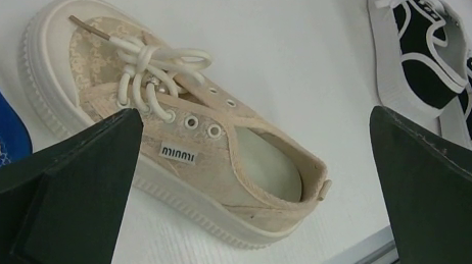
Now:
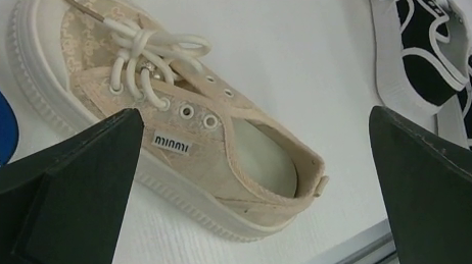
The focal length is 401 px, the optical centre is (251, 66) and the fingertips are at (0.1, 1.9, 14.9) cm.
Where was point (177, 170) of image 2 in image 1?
[184, 180]
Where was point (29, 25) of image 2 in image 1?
[39, 47]
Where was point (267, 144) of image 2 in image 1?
[270, 151]
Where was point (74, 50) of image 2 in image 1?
[82, 68]
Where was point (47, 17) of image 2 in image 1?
[56, 38]
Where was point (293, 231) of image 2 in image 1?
[300, 237]
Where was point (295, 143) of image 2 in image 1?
[297, 149]
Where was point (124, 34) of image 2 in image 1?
[129, 50]
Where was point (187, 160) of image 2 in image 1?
[193, 170]
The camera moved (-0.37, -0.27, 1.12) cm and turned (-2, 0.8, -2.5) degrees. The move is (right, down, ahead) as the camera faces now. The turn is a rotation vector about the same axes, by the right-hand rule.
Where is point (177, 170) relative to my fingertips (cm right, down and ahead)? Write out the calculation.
Match in image 1: (184, 180)
Lens distortion: small
Corrected for the turn = (184, 180) rotated by (2, -0.8, 2.5) degrees = (174, 162)
Disparity in y = 162 - 170 = -8 px, too small to triangulate
Depth ≈ 25.7 cm
Right of the camera = (x - centre x) * depth / focal length = (177 - 251) * 25.7 / 401 = -4.7 cm
Down from the camera = (y - centre y) * depth / focal length = (170 - 66) * 25.7 / 401 = 6.7 cm
Offset = (right, down, depth) - fingertips = (-4.7, 6.7, 25.7) - (0.1, 1.9, 14.9) = (-4.8, 4.8, 10.8) cm
Between the fingers? no
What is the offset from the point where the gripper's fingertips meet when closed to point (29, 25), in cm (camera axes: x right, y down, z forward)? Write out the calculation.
Match in image 1: (39, 47)
Lens distortion: small
Corrected for the turn = (39, 47) rotated by (2, -0.8, 2.5) degrees = (33, 23)
Disparity in x = 33 - 29 = 4 px, too small to triangulate
Depth ≈ 23.8 cm
Right of the camera ≈ -13.4 cm
Down from the camera ≈ -2.5 cm
Offset = (right, down, depth) - fingertips = (-13.4, -2.5, 23.8) - (0.1, 1.9, 14.9) = (-13.5, -4.4, 8.9) cm
Between the fingers? no
